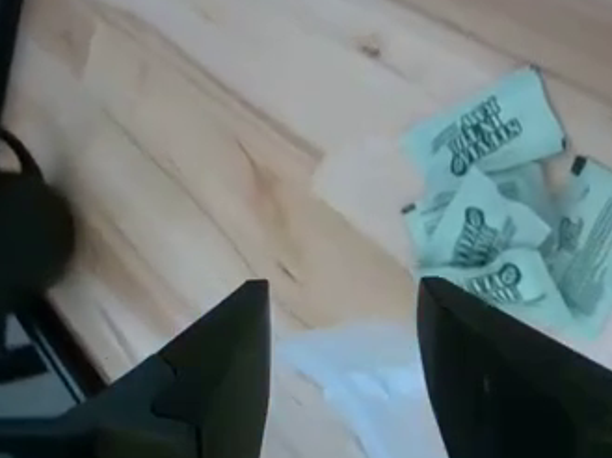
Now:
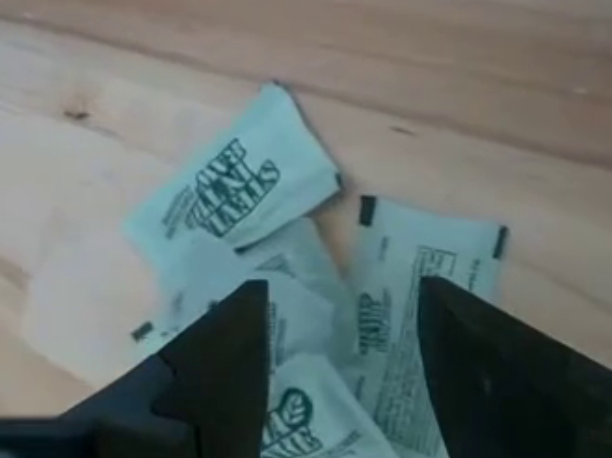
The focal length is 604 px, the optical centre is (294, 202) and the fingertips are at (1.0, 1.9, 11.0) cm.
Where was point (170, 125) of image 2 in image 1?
[445, 76]
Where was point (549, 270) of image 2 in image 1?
out of view
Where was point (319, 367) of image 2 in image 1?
[531, 257]
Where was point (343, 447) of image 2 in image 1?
[535, 302]
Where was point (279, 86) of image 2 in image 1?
[533, 68]
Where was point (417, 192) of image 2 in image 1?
out of view
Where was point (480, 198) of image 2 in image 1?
out of view
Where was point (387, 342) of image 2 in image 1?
[575, 248]
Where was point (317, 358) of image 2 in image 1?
[531, 252]
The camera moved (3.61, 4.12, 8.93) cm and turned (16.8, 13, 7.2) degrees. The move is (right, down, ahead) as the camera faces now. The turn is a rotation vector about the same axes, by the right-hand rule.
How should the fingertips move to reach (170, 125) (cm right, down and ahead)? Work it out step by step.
Match in image 1: (445, 76)
Lens distortion: small
Without the rotation = (445, 76) rotated by (-16.8, -13, -7.2) degrees = (298, 248)
Parallax in x = 298 - 170 = 128 px
Pixels from centre = 298 - 294 = 4 px
Depth = (focal length * move right - pixels from centre * move ahead) / parallax = (604 * 3.61 - 4 * 8.93) / 128 = (2180.44 - 35.72) / 128 = 2144.72 / 128 = 16.8 cm
Right of the camera = (x - centre x) * depth / focal length = (170 - 294) * 16.8 / 604 = -3.4 cm
Down from the camera = (y - centre y) * depth / focal length = (125 - 202) * 16.8 / 604 = -2.1 cm
Offset = (right, down, depth) - fingertips = (-3.4, -2.1, 16.8) - (1.0, 1.9, 11.0) = (-4.4, -4.0, 5.8) cm
Between the fingers? no
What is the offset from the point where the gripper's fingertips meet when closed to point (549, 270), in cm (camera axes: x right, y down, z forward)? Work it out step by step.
Match in image 1: out of view, so can't triangulate
Estimated depth ~ 12.0 cm
Right of the camera = (x - centre x) * depth / focal length = (549 - 294) * 12.0 / 604 = 5.1 cm
Down from the camera = (y - centre y) * depth / focal length = (270 - 202) * 12.0 / 604 = 1.4 cm
Offset = (right, down, depth) - fingertips = (5.1, 1.4, 12.0) - (1.0, 1.9, 11.0) = (4.1, -0.5, 1.0) cm
Between the fingers? maybe
